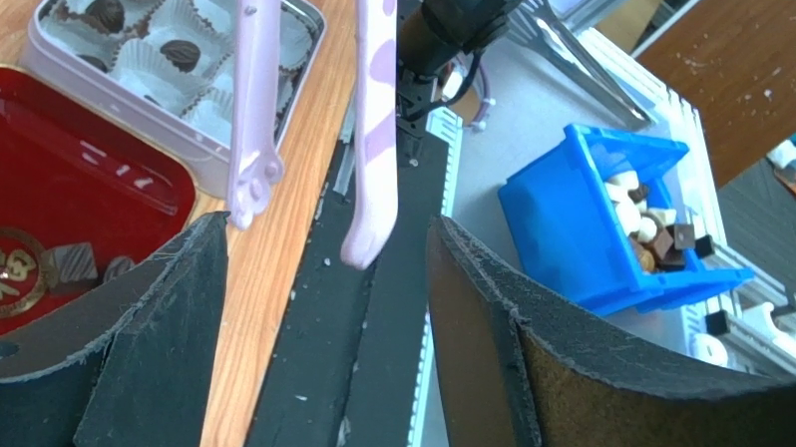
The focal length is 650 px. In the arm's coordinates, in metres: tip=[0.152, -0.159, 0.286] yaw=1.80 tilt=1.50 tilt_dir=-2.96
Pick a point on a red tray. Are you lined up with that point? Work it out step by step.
Red tray: pixel (15, 178)
Where the gripper would land if lowered straight down: (63, 440)
Gap right in the picture: about -0.064 m
Gap up in the picture: about 0.145 m
Picture right, in the arm's axes = (cos(yaw), sin(yaw)) = (cos(1.80), sin(1.80)) = (-0.227, 0.974)
Picture up, in the arm's axes = (-sin(yaw), cos(yaw)) = (-0.974, -0.227)
Move = gap right * picture right + gap up * picture up = -0.064 * (-0.227, 0.974) + 0.145 * (-0.974, -0.227) = (-0.127, -0.095) m
Target = tip + move = (0.152, -0.159) + (-0.127, -0.095) = (0.025, -0.254) m
Length of the move = sqrt((-0.127)^2 + (-0.095)^2) = 0.159 m
Lined up (within 0.02 m)? 0.159 >= 0.02, so no
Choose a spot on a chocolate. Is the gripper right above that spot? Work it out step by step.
Chocolate: pixel (180, 51)
Where the gripper would land if lowered straight down: (63, 440)
Gap right in the picture: about 0.018 m
Gap up in the picture: about 0.278 m
Picture right, in the arm's axes = (cos(yaw), sin(yaw)) = (cos(1.80), sin(1.80)) = (-0.227, 0.974)
Picture up, in the arm's axes = (-sin(yaw), cos(yaw)) = (-0.974, -0.227)
Move = gap right * picture right + gap up * picture up = 0.018 * (-0.227, 0.974) + 0.278 * (-0.974, -0.227) = (-0.275, -0.046) m
Target = tip + move = (0.152, -0.159) + (-0.275, -0.046) = (-0.123, -0.205) m
Length of the move = sqrt((-0.275)^2 + (-0.046)^2) = 0.279 m
Lined up (within 0.02 m)? 0.279 >= 0.02, so no
